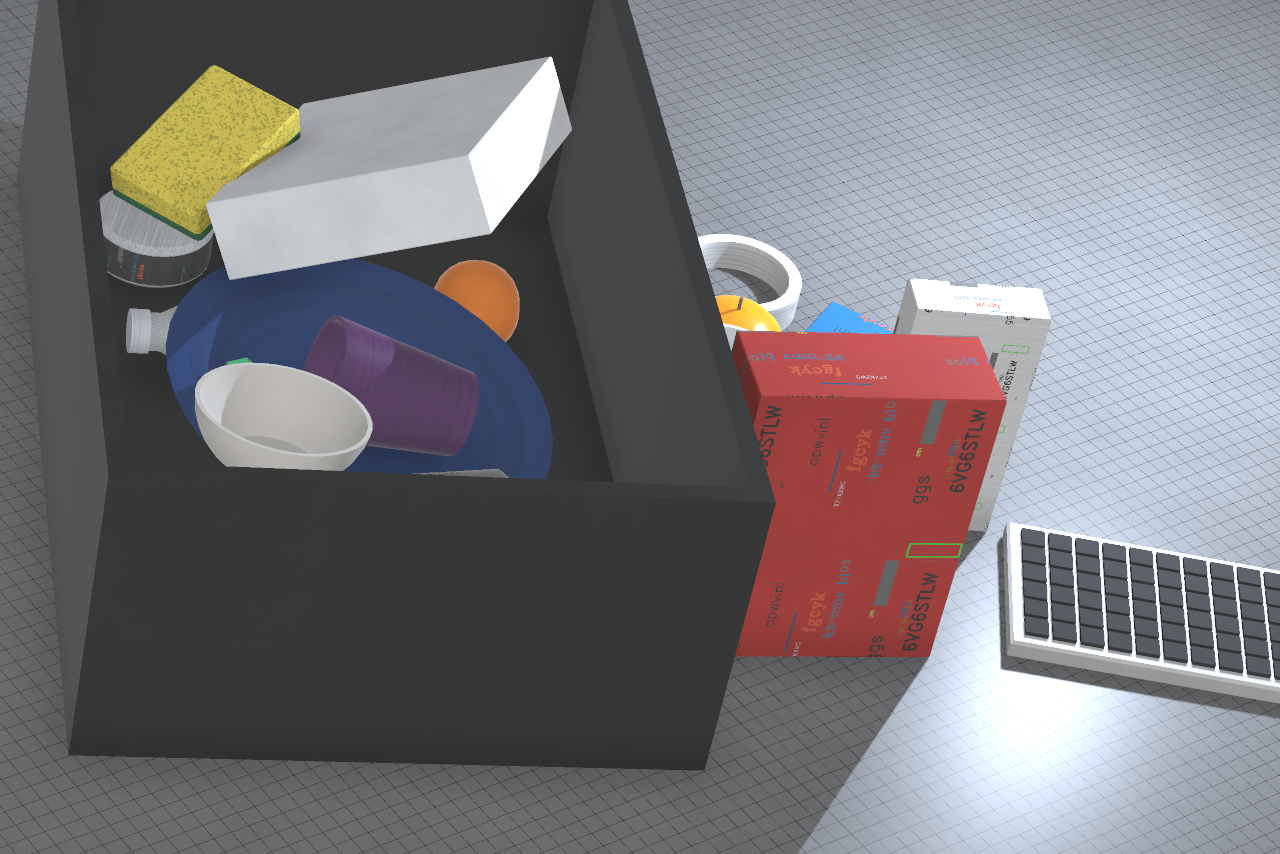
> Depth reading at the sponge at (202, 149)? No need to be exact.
2.8 m.
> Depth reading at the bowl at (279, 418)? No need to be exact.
2.7 m.
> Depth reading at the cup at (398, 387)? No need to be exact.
2.7 m.
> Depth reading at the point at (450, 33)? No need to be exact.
3.0 m.
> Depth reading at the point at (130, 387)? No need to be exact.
2.9 m.
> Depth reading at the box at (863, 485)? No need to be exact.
2.7 m.
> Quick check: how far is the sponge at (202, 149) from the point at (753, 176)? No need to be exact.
0.6 m.
